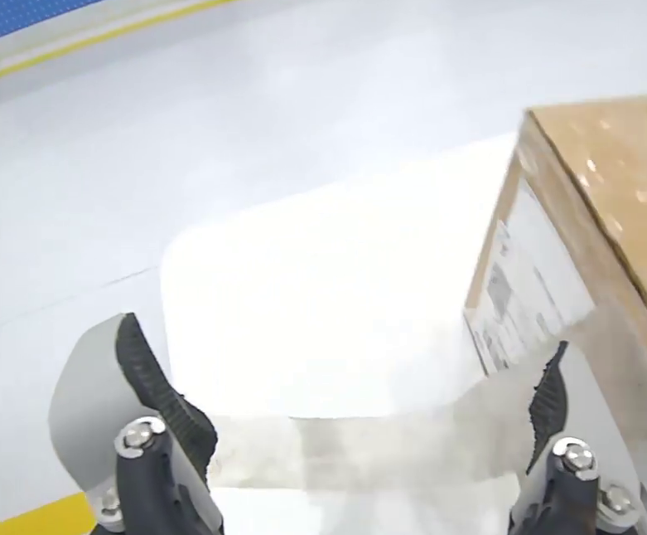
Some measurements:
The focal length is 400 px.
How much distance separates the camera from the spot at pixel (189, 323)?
About 325 mm from the camera.
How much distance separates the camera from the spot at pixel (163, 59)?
About 2065 mm from the camera.
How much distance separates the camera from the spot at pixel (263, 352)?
About 301 mm from the camera.
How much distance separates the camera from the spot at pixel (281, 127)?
About 1602 mm from the camera.
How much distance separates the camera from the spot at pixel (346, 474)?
About 243 mm from the camera.
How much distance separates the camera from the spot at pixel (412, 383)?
About 271 mm from the camera.
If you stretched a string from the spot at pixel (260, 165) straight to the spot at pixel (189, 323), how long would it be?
Estimated: 1234 mm.
